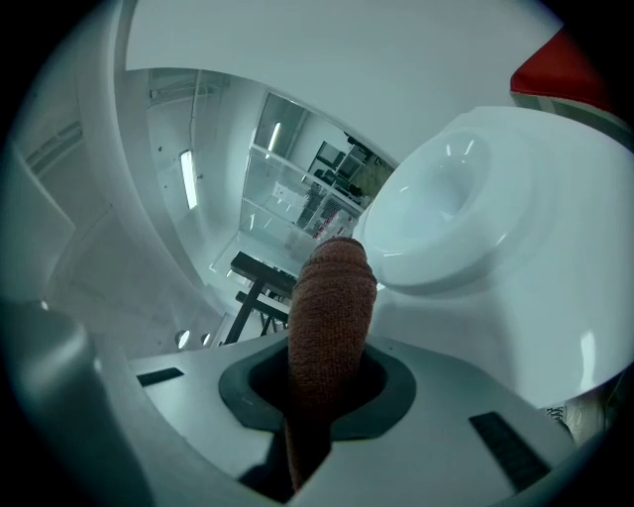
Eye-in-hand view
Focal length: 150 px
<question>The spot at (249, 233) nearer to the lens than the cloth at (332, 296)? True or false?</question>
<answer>False</answer>
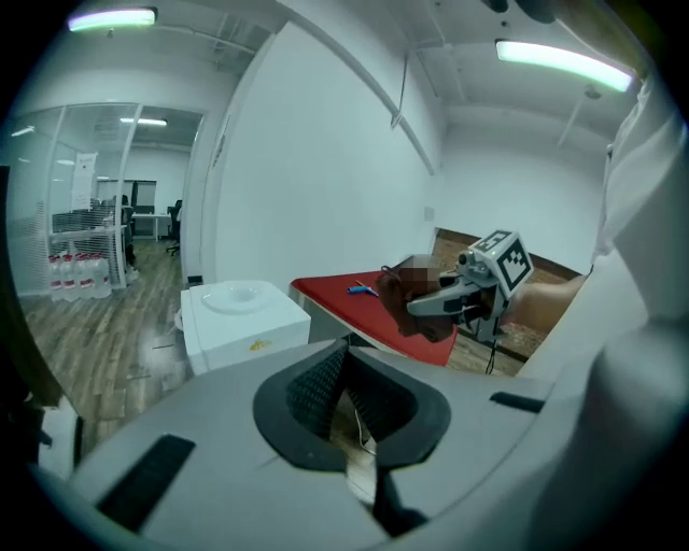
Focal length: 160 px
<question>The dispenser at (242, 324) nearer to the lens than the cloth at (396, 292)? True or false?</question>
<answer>False</answer>
